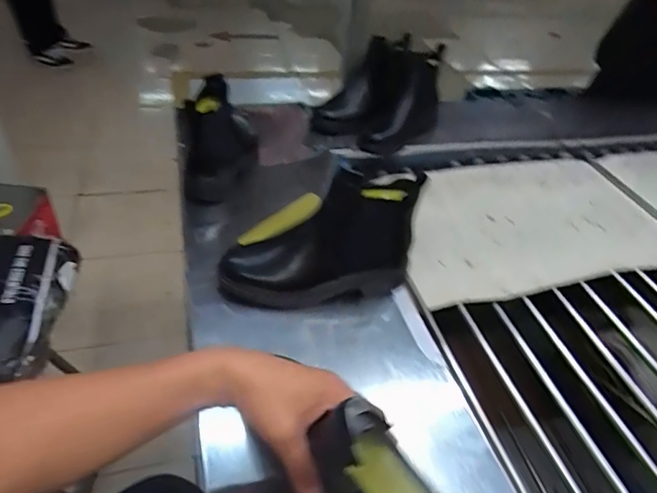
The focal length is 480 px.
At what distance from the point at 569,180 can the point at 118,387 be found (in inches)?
36.75

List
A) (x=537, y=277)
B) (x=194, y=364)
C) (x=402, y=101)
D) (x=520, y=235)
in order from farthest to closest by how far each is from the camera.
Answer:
(x=402, y=101) > (x=520, y=235) > (x=537, y=277) > (x=194, y=364)

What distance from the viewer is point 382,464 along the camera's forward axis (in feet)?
1.103

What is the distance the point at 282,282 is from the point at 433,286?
0.262 m

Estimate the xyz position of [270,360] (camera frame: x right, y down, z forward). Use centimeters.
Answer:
(-4.9, 9.6, 40.0)

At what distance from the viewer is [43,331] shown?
799mm

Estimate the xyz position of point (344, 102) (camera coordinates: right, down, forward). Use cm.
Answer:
(3.5, -31.6, 104.2)

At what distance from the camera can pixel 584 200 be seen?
939 mm

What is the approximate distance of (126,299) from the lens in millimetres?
1560

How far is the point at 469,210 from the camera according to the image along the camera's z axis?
0.907 m

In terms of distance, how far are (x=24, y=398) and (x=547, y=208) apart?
2.878 feet

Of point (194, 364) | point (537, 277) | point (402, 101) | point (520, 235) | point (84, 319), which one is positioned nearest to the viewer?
point (194, 364)

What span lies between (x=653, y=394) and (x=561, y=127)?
27.51 inches

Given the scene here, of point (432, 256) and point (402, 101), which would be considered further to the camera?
point (402, 101)

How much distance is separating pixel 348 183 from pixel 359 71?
573 mm

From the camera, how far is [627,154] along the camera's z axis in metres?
1.155

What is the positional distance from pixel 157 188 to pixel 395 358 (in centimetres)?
169.4

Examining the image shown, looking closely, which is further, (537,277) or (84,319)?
(84,319)

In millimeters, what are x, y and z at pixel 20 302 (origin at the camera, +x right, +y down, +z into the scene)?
(-526, 96, 811)

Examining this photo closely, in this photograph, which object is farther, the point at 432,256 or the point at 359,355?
the point at 432,256

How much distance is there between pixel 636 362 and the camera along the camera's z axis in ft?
3.014

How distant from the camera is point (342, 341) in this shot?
63.2 cm

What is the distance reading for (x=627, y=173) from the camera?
1114 millimetres
